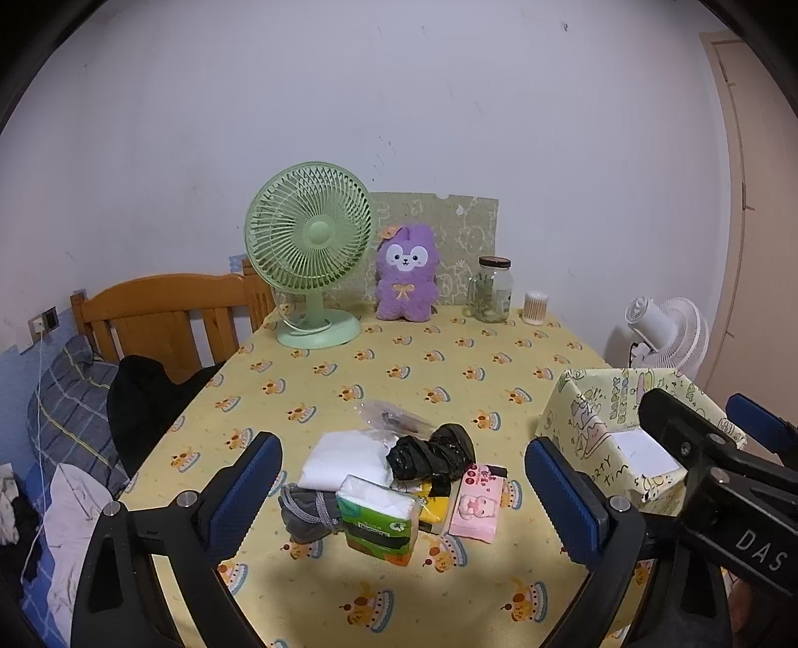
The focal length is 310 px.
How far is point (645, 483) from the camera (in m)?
0.142
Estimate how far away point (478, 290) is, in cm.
64.5
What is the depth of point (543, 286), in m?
0.760
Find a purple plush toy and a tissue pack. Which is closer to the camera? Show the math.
Purple plush toy: pixel (408, 257), depth ≈ 64.2 cm
Tissue pack: pixel (380, 518), depth ≈ 17.7 cm
Depths: 17.7 < 64.2
Closer to the camera: tissue pack
